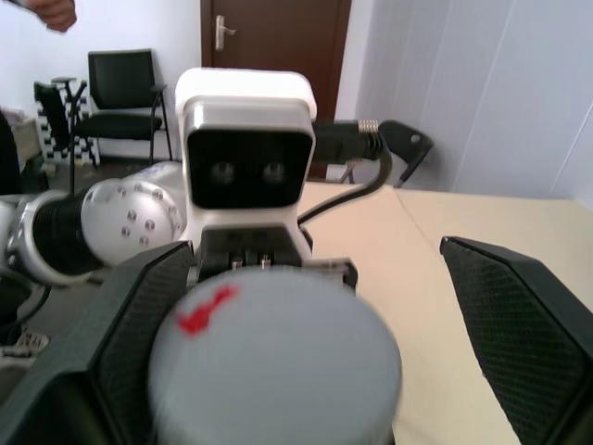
Prompt: Say whether pixel [201, 82] is located less than 20 cm from the camera that shot this.
Response: Yes

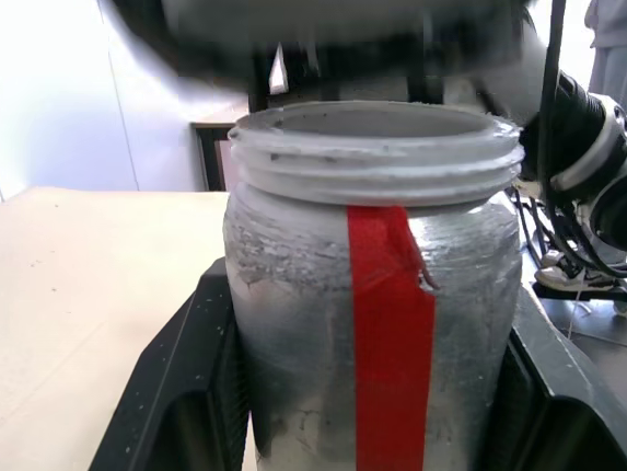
Prompt: Say whether pixel [323, 455] is located less than 4 cm from the camera that shot this.
Response: No

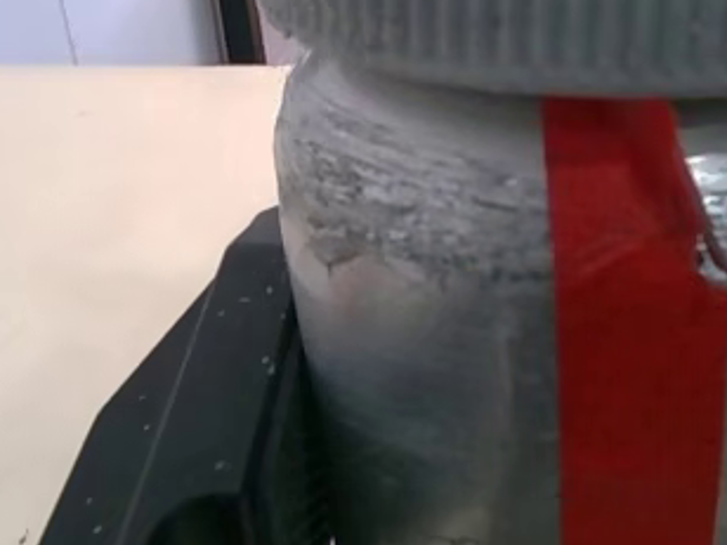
Prompt: Say whether pixel [423, 27] is located less than 4 cm from the camera that shot this.
Response: No

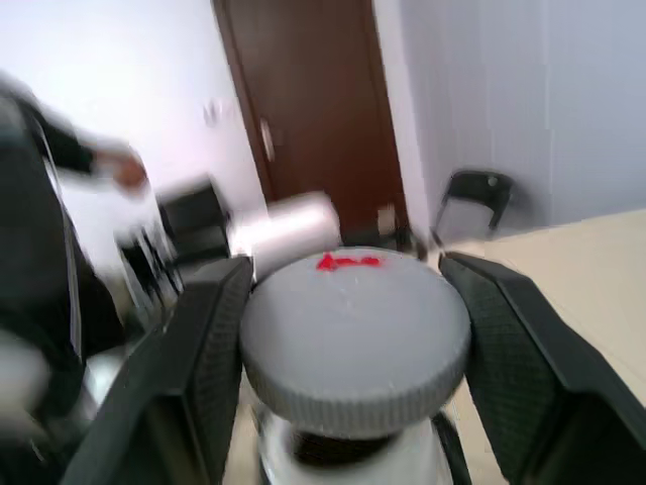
Prompt: Say whether pixel [384, 393] is located less than 10 cm from the camera that shot this.
Response: Yes

